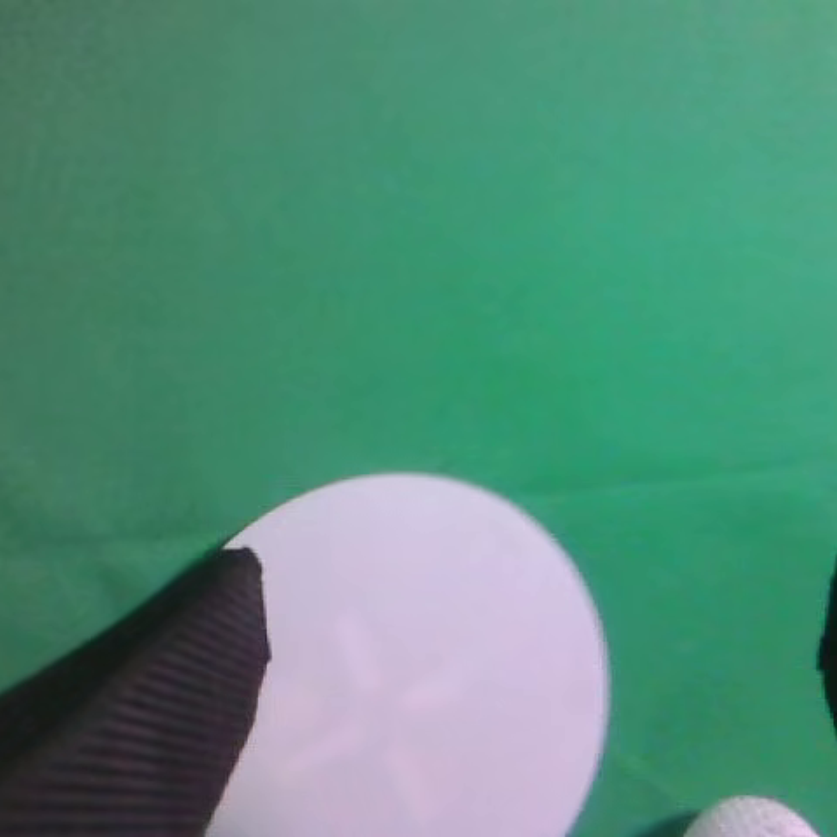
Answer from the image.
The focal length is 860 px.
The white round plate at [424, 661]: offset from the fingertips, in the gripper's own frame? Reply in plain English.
In the gripper's own frame, the offset from the fingertips to the white round plate at [424, 661] is 3.1 centimeters to the left, 7.0 centimeters down and 7.8 centimeters forward.
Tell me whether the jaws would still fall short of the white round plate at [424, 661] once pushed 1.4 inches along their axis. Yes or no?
yes
